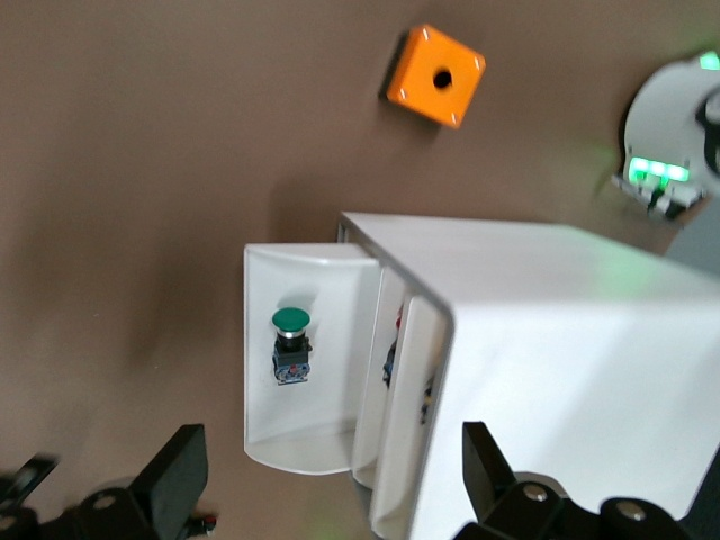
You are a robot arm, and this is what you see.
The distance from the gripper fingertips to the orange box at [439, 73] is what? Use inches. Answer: 15.7
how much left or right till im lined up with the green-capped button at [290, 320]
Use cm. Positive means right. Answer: -6.1
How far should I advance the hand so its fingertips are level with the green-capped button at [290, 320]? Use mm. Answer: 287
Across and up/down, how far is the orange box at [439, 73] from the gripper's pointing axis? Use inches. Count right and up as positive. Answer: 3.6, 9.0
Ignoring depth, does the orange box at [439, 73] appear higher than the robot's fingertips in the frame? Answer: yes
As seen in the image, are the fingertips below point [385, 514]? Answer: no
